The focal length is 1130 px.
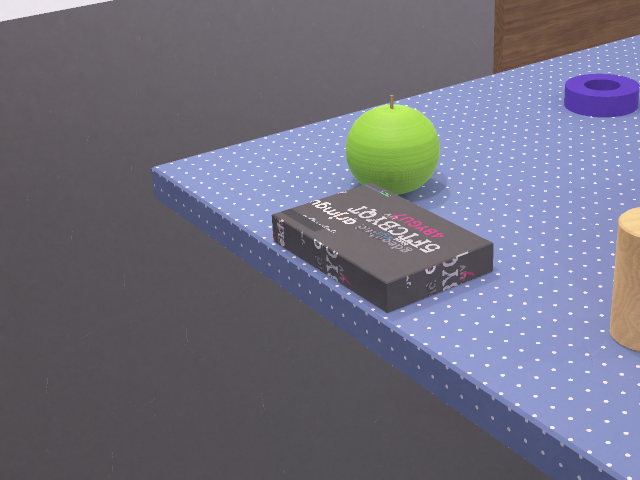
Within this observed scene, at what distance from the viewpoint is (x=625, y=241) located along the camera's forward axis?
24.67 inches

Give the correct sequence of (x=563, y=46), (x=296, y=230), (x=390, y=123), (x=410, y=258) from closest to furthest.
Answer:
(x=410, y=258), (x=296, y=230), (x=390, y=123), (x=563, y=46)

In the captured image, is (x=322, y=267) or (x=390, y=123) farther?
(x=390, y=123)

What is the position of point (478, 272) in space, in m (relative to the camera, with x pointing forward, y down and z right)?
(0.733, 0.021, 0.103)

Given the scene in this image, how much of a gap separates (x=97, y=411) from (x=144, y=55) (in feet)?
8.083

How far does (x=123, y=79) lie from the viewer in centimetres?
417.3

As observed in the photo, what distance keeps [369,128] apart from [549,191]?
0.481 ft

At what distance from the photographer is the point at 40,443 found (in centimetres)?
214.5

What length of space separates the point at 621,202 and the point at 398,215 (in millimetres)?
177

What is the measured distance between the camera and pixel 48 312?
8.544 ft

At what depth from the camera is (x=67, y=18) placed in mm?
5011

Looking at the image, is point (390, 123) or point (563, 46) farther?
point (563, 46)

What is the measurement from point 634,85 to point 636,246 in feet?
1.395

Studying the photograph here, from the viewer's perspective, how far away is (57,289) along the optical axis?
270.4 cm

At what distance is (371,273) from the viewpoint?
27.59 inches

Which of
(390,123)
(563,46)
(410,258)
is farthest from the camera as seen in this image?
(563,46)

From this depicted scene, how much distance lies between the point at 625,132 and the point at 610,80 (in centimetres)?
8.5

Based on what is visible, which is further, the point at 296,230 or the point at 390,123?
the point at 390,123

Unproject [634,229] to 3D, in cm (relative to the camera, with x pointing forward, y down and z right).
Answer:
(62.3, -0.6, 17.4)

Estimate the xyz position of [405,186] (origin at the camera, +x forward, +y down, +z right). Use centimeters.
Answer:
(83.7, -4.0, 6.3)

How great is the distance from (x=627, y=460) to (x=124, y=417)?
1.753 metres

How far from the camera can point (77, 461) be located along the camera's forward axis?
2.089m

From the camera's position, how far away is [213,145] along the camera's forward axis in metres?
3.522
